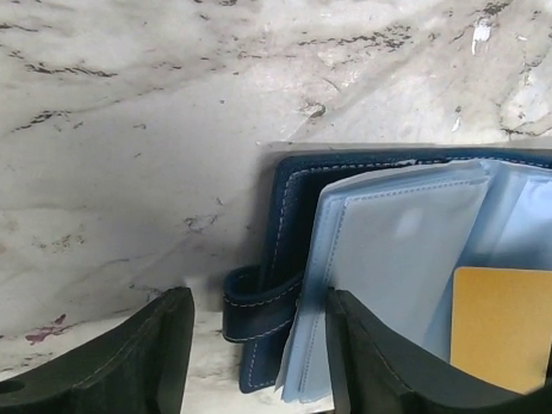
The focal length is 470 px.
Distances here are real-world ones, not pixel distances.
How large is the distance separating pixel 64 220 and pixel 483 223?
134 mm

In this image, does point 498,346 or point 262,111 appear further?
point 498,346

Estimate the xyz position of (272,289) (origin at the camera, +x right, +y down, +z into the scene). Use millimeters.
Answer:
(-1, 26, 147)

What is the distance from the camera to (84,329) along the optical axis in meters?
0.144

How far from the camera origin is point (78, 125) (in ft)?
0.362

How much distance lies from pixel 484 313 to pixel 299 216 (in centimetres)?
8.8

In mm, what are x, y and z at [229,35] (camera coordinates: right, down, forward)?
(-11, -39, 111)

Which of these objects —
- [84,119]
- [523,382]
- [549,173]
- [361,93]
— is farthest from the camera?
[523,382]

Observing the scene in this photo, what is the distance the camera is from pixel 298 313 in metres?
0.148

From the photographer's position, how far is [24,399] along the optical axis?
6.2 cm

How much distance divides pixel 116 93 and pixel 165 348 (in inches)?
2.40

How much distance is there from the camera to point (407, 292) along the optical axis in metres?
0.167

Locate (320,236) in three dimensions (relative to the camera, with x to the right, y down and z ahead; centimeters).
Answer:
(1.3, 0.9, 13.3)

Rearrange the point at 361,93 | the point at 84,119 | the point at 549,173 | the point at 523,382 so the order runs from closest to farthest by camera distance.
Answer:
the point at 84,119 < the point at 361,93 < the point at 549,173 < the point at 523,382

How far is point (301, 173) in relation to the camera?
0.130 meters

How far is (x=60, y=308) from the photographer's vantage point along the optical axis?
0.137 meters

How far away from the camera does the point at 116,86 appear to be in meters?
0.109

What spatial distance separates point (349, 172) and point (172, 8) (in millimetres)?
64

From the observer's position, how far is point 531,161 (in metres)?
0.161

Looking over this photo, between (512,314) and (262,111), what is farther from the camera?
(512,314)

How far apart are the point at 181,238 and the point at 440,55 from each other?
0.294ft

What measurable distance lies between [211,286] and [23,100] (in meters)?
0.077
